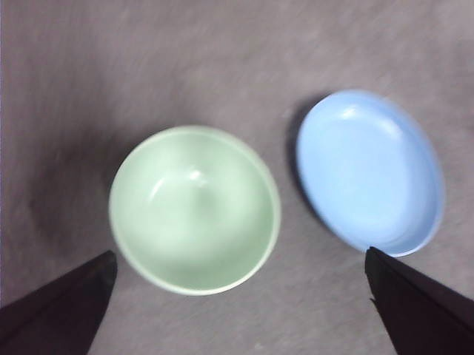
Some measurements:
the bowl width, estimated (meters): 0.143
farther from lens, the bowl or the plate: plate
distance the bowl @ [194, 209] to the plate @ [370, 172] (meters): 0.222
